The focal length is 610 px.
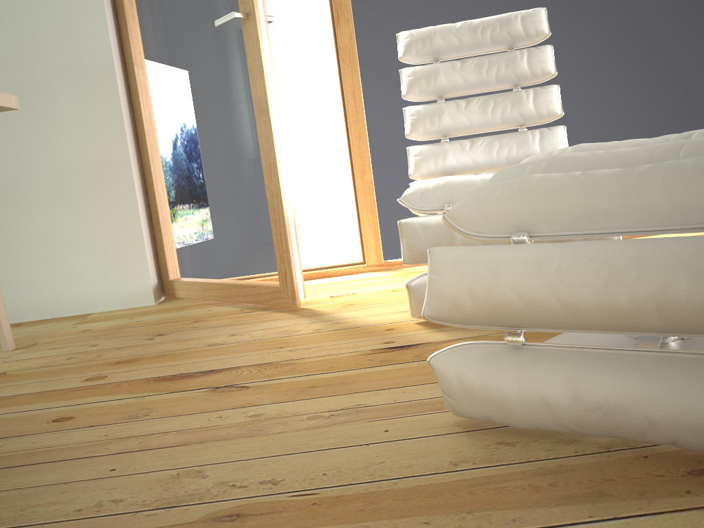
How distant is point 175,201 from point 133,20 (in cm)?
78

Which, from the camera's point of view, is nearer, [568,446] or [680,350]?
[680,350]

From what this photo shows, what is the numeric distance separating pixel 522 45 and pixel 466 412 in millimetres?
1735

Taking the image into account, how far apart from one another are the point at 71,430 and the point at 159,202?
1.56 metres

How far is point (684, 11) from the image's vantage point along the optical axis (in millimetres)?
2666

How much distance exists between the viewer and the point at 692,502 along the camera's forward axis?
72 cm

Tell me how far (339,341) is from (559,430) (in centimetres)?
83

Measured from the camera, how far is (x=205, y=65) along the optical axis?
7.40 feet

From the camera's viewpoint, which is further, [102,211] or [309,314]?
[102,211]

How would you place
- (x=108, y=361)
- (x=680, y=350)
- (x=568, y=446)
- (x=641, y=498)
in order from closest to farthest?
1. (x=641, y=498)
2. (x=680, y=350)
3. (x=568, y=446)
4. (x=108, y=361)

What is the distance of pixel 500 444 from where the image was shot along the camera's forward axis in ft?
3.05

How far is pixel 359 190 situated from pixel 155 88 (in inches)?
37.8

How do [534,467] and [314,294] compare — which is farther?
[314,294]

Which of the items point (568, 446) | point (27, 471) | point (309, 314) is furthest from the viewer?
point (309, 314)

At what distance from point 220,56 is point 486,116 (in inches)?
38.6

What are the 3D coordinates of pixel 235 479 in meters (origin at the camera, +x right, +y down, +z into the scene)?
(-0.18, 0.36, 0.93)

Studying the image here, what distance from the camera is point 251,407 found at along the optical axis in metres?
1.23

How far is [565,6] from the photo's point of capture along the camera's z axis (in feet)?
8.73

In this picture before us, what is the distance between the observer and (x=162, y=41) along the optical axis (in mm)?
2430

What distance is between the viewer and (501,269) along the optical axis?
34.8 inches

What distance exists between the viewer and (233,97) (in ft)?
7.11

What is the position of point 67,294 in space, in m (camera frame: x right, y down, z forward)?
(-1.23, 0.21, 2.64)

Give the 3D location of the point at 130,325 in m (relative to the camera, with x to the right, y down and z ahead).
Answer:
(-0.82, 0.30, 2.25)
